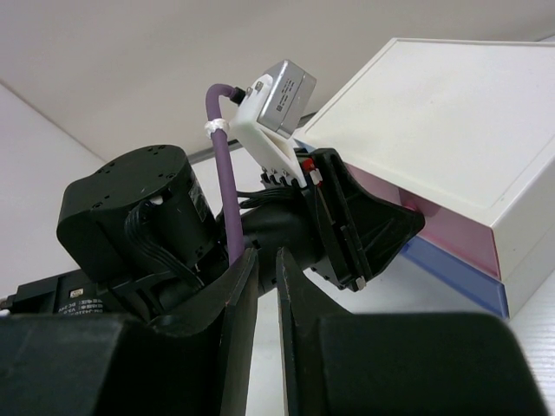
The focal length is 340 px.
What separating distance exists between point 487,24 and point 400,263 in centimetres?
40.4

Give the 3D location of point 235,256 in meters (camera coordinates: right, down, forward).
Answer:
(-0.022, 0.023, 0.170)

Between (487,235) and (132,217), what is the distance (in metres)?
0.207

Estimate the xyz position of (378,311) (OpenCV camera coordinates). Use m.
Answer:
(0.113, 0.115, 0.389)

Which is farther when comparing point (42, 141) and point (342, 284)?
point (42, 141)

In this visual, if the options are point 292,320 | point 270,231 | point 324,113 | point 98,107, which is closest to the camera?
point 292,320

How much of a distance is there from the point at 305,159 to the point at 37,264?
0.791 m

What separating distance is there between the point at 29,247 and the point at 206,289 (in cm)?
84.2

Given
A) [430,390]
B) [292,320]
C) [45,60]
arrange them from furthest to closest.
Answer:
[45,60] > [292,320] > [430,390]

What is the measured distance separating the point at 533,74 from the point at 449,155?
0.291 ft

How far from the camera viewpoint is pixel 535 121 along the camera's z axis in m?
0.230

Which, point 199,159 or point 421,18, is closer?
point 421,18

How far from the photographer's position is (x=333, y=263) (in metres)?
0.220

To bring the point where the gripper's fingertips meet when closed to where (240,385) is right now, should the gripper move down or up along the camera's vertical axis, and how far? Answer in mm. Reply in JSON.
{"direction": "down", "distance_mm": 30}

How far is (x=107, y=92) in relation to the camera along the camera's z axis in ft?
2.436

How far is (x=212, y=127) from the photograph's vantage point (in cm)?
18.6

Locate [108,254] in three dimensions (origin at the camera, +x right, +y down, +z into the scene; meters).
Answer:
(-0.087, 0.022, 0.174)

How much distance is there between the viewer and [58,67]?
0.705m

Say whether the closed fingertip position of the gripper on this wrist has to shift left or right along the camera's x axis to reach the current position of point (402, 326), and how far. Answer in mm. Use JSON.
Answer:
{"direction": "right", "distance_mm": 17}

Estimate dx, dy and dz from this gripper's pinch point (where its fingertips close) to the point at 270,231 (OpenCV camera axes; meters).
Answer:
(0.000, -0.006, 0.066)

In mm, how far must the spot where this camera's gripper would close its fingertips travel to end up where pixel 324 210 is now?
75

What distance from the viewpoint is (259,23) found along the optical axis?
1.877 ft

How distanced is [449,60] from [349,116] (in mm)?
102

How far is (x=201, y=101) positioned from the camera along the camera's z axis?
72.7 cm

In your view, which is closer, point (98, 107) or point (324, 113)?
point (324, 113)

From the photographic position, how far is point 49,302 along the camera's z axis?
199 millimetres

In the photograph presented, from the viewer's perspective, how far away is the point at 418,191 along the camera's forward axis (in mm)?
246
